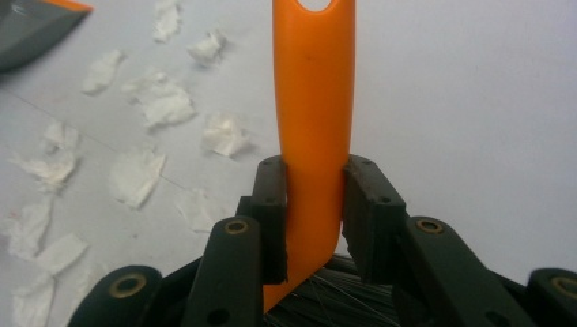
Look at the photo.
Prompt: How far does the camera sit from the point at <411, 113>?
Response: 7.7 inches.

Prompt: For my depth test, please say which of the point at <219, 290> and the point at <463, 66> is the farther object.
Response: The point at <463, 66>.

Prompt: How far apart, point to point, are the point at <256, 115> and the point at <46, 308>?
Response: 8.3 inches.

